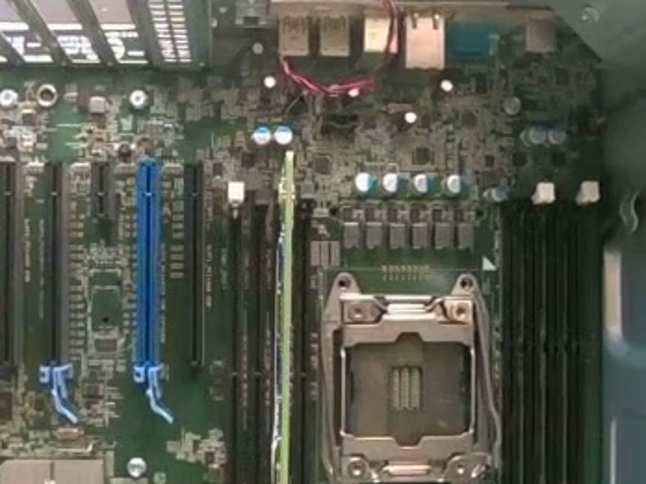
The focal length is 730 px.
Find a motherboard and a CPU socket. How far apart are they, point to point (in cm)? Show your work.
Motherboard: at (216, 303), depth: about 32.8 cm
CPU socket: at (405, 407), depth: about 32.9 cm
Difference in the image plane: about 9.7 cm
Depth difference = 32.9 - 32.8 = 0.1 cm
Distance = sqrt(difference in the image plane^2 + depth difference^2) = sqrt(9.7^2 + 0.1^2) = 9.7 cm
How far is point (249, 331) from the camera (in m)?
0.33
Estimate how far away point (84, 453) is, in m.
0.33
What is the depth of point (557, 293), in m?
0.33
